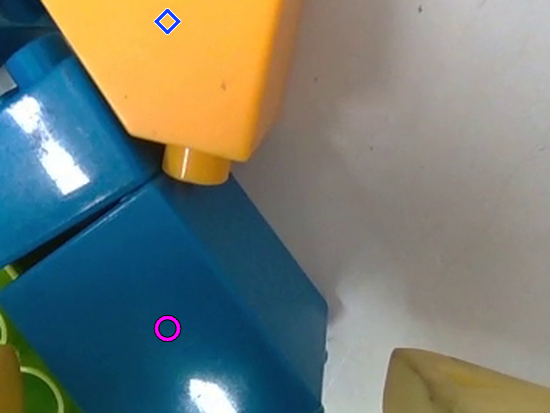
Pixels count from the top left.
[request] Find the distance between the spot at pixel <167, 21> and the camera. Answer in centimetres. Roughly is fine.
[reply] Roughly 7 cm.
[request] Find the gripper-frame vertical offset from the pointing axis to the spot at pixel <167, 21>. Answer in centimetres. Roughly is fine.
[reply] Approximately 5 cm up.
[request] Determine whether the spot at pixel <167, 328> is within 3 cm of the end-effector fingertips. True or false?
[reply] true
